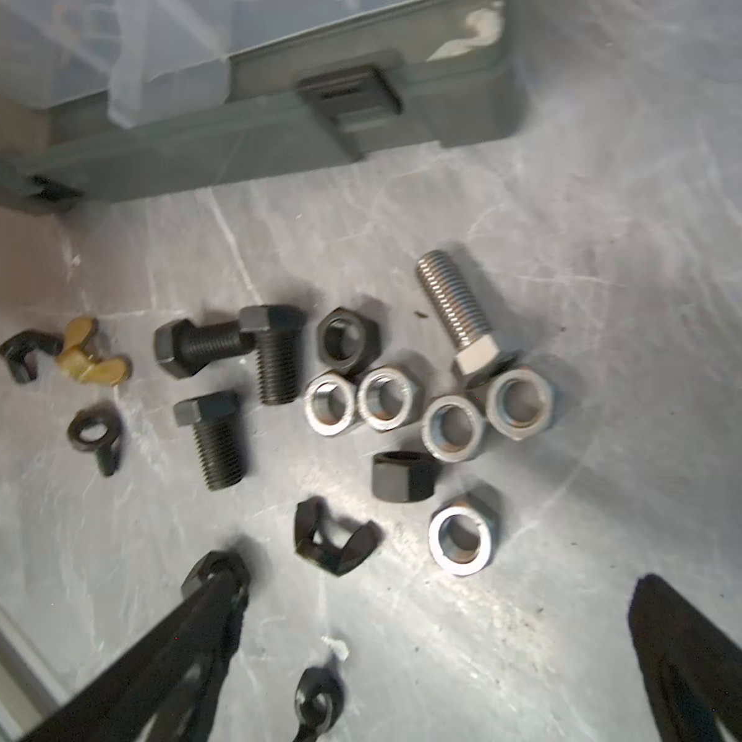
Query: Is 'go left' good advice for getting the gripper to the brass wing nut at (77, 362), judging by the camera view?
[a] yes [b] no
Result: a
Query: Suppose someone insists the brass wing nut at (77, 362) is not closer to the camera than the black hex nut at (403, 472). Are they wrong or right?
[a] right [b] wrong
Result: a
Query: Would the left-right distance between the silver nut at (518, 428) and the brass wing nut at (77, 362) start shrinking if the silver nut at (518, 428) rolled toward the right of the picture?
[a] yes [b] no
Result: b
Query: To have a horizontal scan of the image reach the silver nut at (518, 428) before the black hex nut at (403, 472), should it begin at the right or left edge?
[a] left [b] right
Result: b
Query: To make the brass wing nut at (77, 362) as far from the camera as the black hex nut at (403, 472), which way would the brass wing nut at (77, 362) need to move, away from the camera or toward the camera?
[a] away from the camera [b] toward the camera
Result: b
